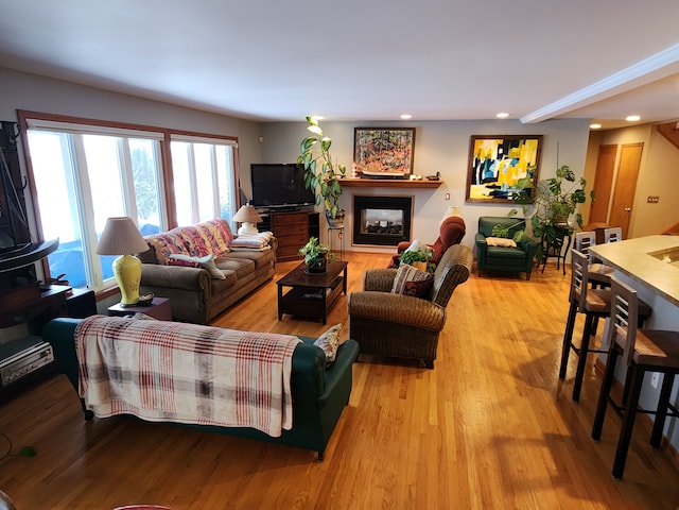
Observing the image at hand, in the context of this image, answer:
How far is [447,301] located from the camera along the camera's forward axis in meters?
3.00

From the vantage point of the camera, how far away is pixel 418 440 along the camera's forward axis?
92.0 inches

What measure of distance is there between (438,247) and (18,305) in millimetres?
3907

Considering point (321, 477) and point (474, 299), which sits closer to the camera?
point (321, 477)

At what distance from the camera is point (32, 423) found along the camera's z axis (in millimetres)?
2451

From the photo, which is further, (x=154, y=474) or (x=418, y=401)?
(x=418, y=401)

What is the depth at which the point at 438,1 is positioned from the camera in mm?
1674

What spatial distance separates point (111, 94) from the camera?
394cm

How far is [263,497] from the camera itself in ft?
6.33

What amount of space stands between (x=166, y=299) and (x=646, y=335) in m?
3.62

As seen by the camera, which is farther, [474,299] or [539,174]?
[539,174]

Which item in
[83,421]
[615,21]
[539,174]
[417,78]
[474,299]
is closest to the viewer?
[615,21]

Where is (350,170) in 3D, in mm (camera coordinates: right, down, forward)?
(203, -1537, 6887)

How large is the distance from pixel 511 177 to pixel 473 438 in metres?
5.01

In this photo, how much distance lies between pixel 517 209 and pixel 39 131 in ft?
21.0

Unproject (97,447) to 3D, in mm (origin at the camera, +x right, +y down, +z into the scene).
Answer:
(-1440, 1143, 2244)

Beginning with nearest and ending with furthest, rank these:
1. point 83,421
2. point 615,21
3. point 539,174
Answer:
1. point 615,21
2. point 83,421
3. point 539,174

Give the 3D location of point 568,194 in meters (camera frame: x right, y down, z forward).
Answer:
(3.63, -0.95, 5.99)

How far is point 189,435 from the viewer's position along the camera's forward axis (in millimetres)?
2367

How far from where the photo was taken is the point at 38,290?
2.86 m

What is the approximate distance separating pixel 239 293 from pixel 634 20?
161 inches

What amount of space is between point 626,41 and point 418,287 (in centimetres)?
206

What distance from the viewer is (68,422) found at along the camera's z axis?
2.46m
